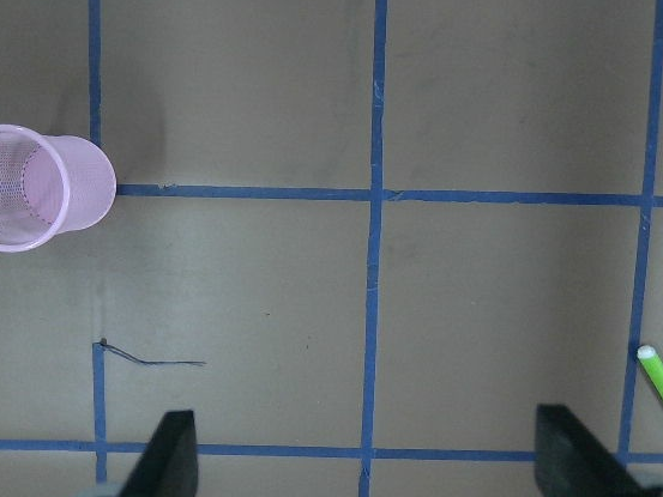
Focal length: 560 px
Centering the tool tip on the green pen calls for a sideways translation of 11.0 in right.
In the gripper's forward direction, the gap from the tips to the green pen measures 12.8 in.
